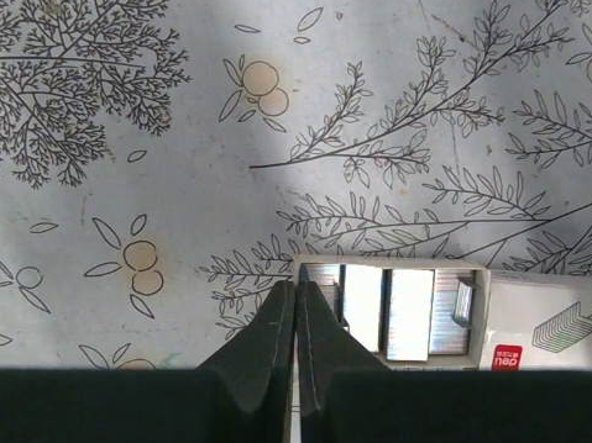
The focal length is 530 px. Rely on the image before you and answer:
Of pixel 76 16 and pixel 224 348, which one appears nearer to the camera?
pixel 224 348

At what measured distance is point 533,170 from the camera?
163 millimetres

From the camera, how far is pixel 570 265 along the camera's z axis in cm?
16.9

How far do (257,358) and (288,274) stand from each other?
7.1cm

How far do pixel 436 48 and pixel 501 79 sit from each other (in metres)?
0.02

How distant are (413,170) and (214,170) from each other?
59mm

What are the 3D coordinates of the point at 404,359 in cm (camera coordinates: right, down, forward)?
(3.2, 4.1, 15.7)

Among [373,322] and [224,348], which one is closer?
[224,348]

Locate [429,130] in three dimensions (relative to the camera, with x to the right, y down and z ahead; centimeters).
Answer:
(4.0, -2.7, 15.8)

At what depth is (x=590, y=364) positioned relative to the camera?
154 millimetres

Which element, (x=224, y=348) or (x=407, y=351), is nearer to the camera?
(x=224, y=348)

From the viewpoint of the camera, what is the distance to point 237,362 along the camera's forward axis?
0.09m

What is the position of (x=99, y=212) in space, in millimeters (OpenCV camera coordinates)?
(-55, -2, 151)

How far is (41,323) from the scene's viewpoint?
15.3cm

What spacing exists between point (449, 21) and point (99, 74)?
0.10 m

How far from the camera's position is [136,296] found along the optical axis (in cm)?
15.5

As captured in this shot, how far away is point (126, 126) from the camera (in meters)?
0.15

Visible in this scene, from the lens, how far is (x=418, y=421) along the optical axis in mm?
32

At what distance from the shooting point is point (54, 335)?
0.15 m

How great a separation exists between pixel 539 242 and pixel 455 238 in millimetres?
28

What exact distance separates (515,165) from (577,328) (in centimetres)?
5.1
